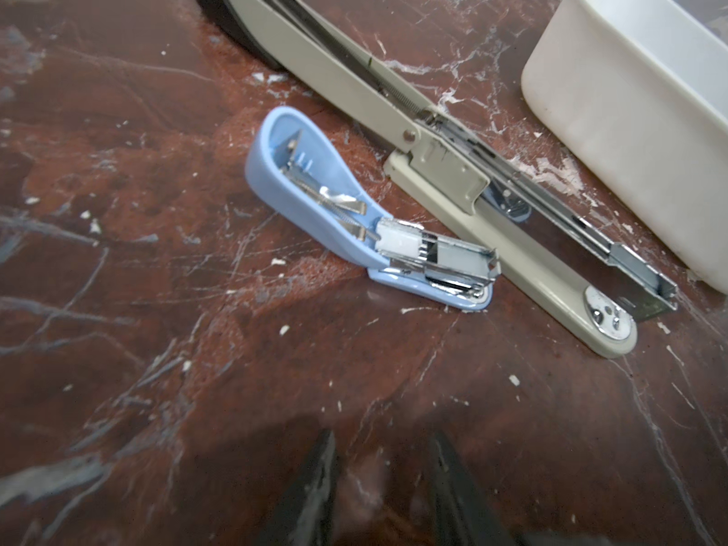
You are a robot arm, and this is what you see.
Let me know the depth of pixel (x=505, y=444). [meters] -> That's 0.116 m.
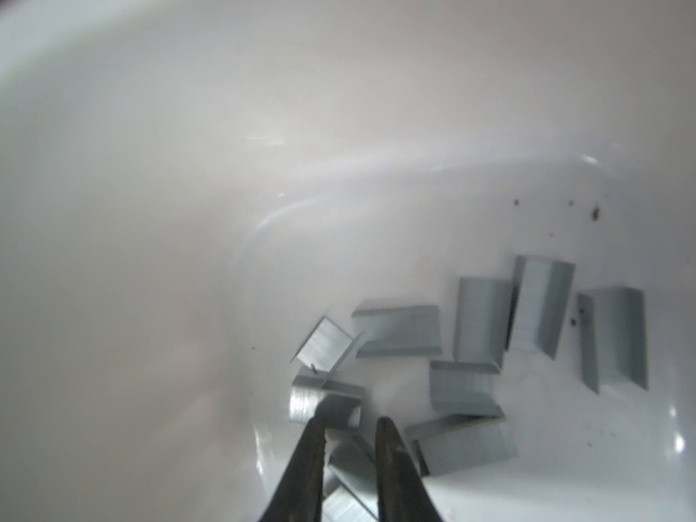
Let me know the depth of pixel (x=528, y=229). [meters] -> That's 0.082 m.
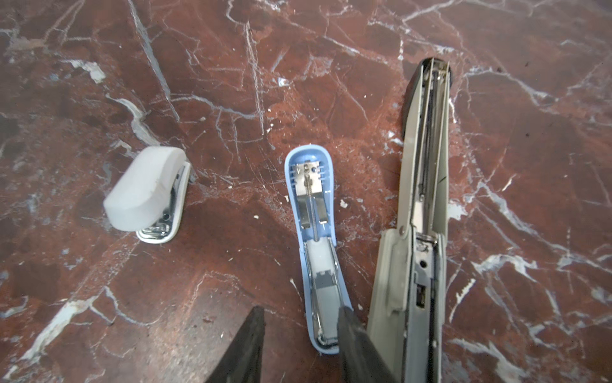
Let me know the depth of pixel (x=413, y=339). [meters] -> That's 0.105 m.
